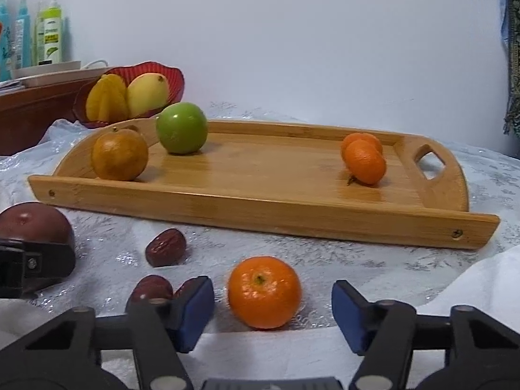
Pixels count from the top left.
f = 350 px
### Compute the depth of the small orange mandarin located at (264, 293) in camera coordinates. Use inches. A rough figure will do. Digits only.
6

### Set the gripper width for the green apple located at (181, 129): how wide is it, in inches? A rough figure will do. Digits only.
2

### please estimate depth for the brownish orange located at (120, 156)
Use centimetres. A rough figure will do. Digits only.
28

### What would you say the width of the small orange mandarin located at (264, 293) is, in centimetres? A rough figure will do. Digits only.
4

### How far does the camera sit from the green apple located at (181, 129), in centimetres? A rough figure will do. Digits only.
36

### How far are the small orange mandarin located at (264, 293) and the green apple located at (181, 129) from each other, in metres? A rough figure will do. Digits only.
0.25

